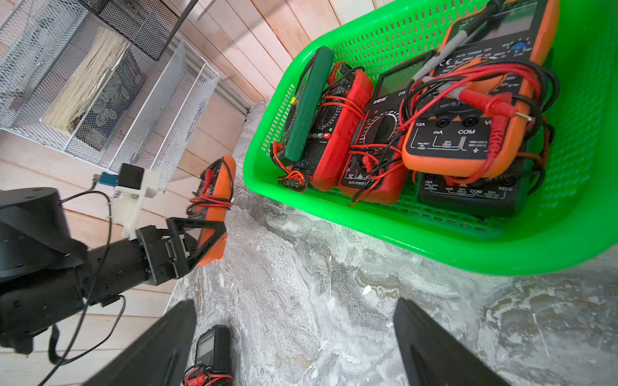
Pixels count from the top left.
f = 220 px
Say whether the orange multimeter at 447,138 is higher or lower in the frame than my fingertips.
higher
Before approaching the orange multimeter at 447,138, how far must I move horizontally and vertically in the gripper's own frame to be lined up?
4.8 inches to the right, 1.7 inches up
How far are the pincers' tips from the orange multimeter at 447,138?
6.9 inches
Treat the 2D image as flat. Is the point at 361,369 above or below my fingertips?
below
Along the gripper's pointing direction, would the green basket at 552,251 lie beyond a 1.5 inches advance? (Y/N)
N
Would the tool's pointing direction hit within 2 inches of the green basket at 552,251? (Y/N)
N
